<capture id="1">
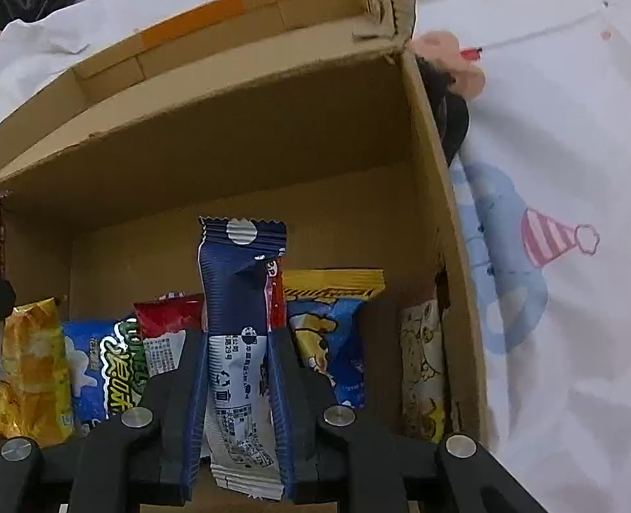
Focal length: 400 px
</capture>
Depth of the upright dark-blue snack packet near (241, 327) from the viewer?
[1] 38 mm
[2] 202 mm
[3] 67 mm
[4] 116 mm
4
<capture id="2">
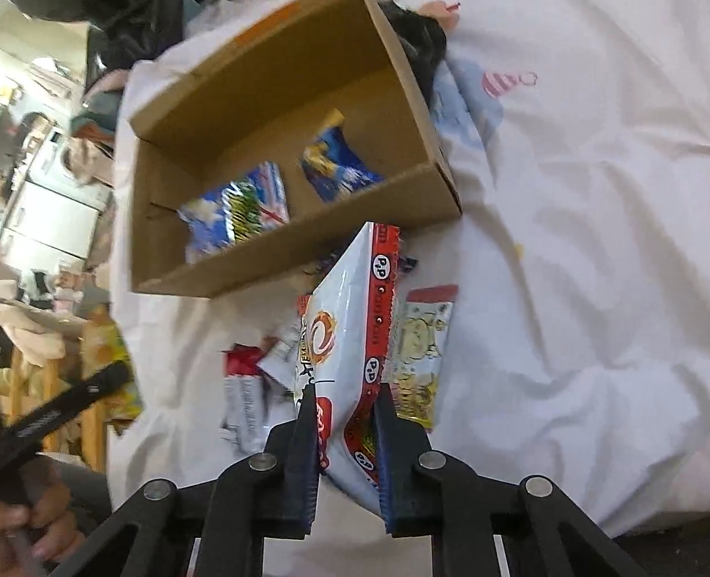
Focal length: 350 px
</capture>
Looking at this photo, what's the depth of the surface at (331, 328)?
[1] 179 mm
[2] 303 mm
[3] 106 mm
3
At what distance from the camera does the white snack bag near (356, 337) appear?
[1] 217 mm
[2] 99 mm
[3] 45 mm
2
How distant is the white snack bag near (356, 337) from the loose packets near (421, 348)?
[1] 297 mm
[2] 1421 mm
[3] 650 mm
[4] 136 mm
4
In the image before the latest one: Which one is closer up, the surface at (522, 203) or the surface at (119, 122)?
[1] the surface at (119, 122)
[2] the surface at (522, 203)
1
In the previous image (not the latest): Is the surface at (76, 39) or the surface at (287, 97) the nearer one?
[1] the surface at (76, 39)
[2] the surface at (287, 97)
2
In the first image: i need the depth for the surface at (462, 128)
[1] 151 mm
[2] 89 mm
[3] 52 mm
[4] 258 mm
4
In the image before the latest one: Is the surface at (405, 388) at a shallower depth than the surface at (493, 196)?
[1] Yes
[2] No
1
